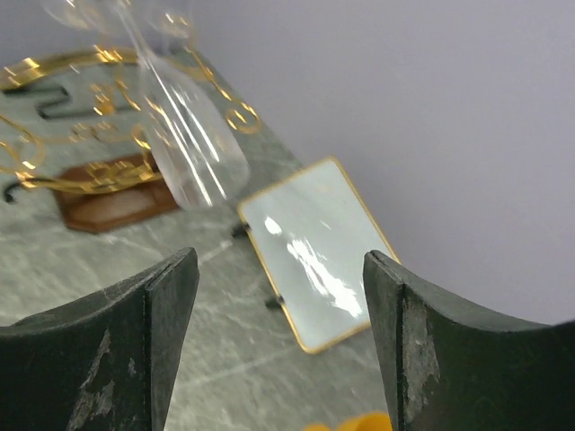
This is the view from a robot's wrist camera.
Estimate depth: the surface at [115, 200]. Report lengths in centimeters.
60.2 cm
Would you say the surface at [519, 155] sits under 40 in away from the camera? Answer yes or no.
yes
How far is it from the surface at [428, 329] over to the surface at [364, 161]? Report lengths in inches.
25.7 in
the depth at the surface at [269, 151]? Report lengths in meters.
0.818 m
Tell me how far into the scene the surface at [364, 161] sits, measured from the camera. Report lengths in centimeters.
71.3 cm
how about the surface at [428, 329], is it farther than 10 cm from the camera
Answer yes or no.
no
